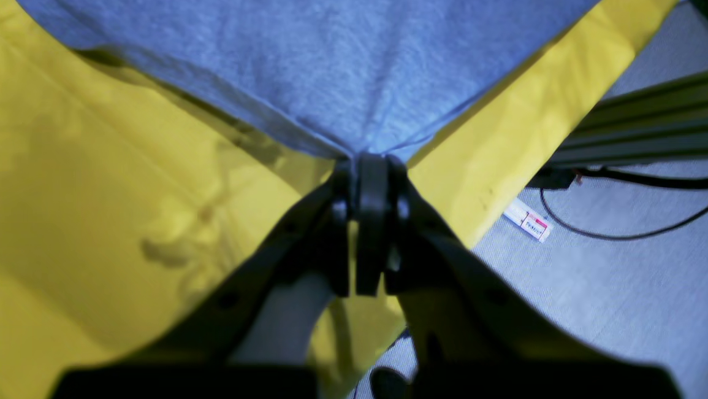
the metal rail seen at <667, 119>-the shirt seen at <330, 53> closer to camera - The shirt
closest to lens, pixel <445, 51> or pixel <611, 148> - Pixel <445, 51>
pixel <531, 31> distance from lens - 25.7 centimeters
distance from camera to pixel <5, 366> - 25.4 centimeters
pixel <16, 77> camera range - 24.3 centimeters
